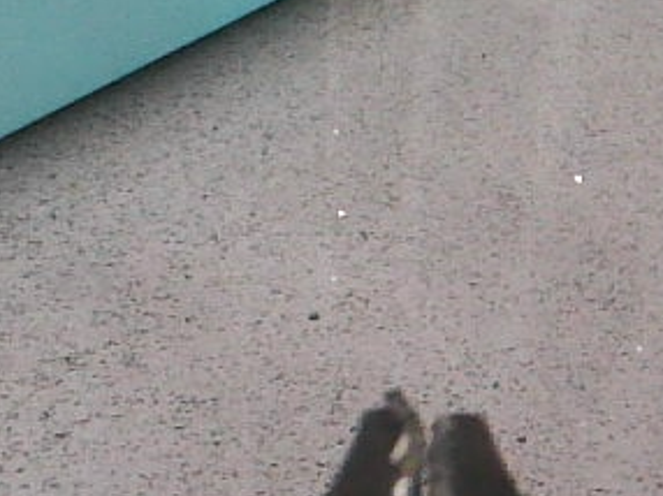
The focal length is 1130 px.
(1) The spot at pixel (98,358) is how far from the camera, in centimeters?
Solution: About 43.4cm
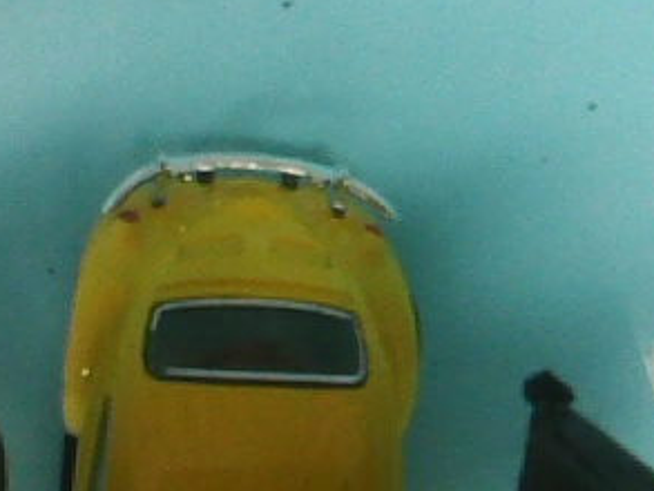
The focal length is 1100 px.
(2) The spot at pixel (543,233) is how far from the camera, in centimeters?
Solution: About 16.3cm
